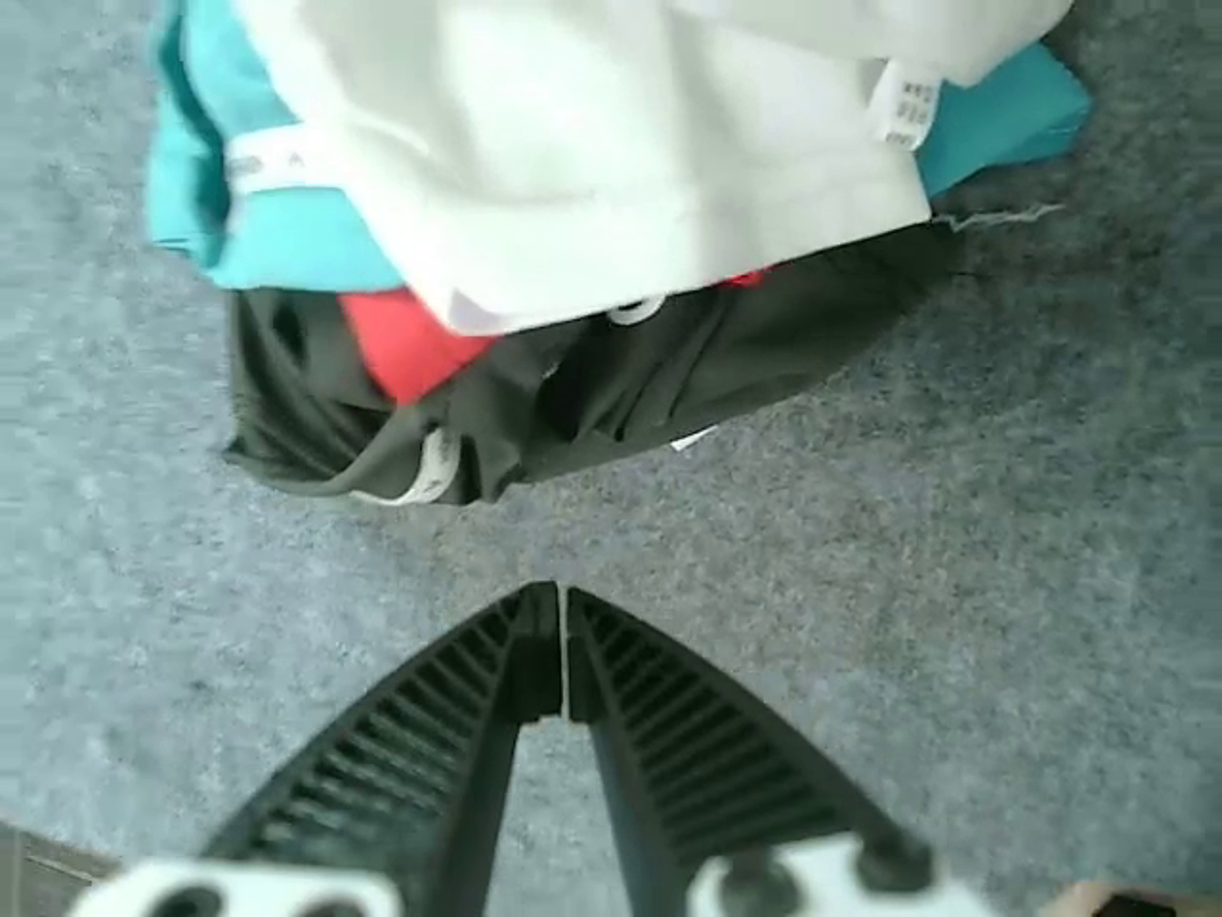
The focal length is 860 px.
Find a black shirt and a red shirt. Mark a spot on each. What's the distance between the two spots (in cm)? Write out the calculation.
Black shirt: pixel (631, 392), depth ≈ 21.1 cm
Red shirt: pixel (407, 342), depth ≈ 13.6 cm
Difference across the image ≈ 3.7 cm
Depth difference = 21.1 − 13.6 = 7.5 cm
Total distance = √(difference across the image² + depth difference²) = √(3.7² + 7.5²) = 8.4 cm
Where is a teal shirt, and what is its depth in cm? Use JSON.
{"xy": [277, 220], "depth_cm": 16.2}
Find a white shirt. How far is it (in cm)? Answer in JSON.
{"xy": [611, 155], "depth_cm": 12.2}
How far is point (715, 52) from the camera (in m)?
0.13
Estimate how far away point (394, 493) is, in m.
0.20
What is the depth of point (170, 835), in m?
0.30
